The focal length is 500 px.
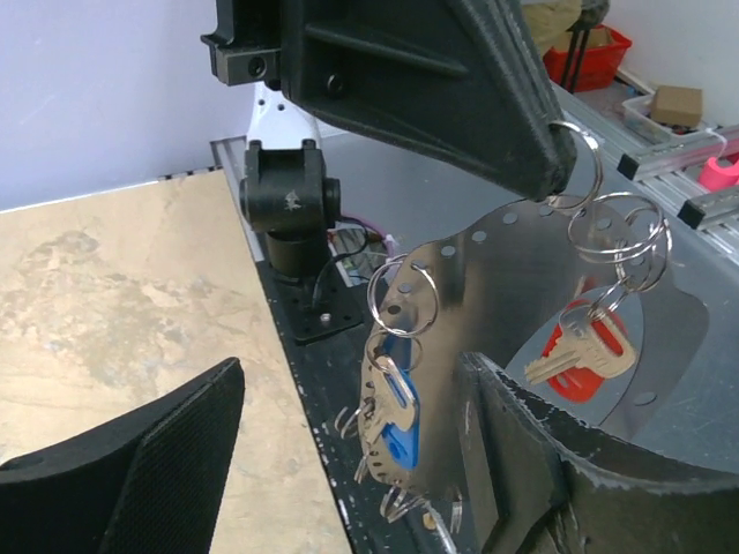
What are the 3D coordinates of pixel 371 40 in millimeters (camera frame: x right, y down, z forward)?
(0, -64, 134)

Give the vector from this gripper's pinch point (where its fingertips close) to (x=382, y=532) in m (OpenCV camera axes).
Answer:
(0.014, 0.161, 0.212)

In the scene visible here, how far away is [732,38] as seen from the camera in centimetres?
205.5

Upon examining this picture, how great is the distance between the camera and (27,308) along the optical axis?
20.19 inches

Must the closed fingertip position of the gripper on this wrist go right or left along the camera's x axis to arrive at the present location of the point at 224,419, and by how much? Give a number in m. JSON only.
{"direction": "left", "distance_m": 0.032}

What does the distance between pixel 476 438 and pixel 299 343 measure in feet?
1.192

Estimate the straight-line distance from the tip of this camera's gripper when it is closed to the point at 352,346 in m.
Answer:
0.330

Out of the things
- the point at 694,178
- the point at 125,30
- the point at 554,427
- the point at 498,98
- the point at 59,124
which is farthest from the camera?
the point at 694,178

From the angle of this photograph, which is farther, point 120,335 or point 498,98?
point 120,335

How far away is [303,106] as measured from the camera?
0.502ft

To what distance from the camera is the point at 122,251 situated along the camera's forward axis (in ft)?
1.885

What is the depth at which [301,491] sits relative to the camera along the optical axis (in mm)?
384

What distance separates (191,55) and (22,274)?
32.8 centimetres

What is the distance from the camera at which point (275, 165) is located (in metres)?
0.434

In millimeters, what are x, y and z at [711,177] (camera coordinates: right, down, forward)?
(470, -137, 668)

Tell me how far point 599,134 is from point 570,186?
0.716 m

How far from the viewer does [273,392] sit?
1.463 ft

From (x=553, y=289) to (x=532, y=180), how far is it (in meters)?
0.035

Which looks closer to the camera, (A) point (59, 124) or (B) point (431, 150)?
(B) point (431, 150)

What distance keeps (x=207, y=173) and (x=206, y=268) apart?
0.190 meters

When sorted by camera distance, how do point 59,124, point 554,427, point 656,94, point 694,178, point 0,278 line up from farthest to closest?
point 656,94, point 694,178, point 59,124, point 0,278, point 554,427

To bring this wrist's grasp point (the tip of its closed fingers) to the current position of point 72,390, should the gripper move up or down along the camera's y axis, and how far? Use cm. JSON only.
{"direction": "down", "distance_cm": 7.6}

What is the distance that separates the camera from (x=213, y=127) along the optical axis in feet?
2.317

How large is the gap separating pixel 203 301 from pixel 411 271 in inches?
16.48

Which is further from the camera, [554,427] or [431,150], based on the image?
[431,150]

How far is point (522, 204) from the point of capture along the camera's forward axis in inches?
5.30

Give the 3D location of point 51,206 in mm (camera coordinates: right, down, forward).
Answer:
(-402, -90, 634)
